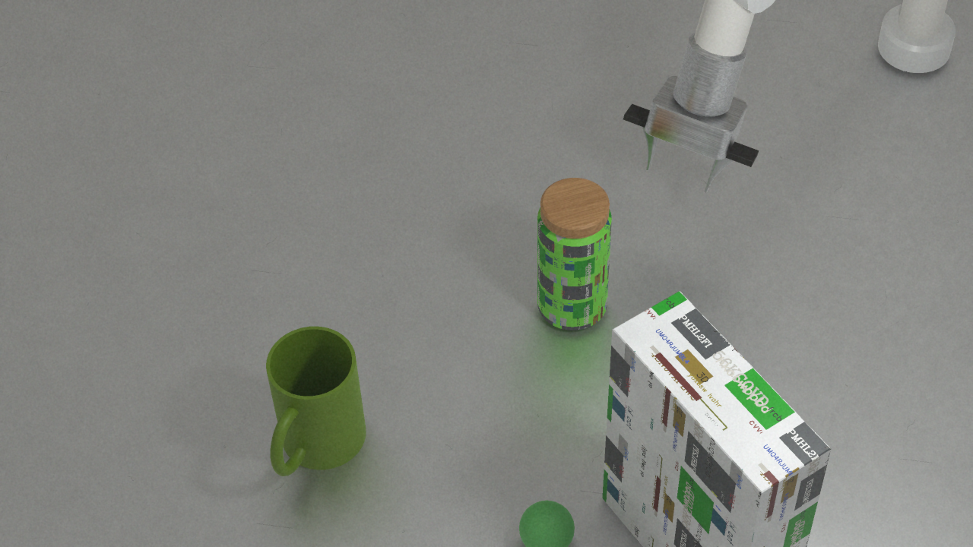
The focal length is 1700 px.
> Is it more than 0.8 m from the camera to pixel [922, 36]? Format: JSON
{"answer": true}
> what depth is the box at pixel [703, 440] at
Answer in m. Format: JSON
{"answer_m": 1.1}
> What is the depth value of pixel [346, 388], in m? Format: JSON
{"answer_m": 1.3}
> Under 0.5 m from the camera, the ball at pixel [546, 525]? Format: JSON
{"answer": false}
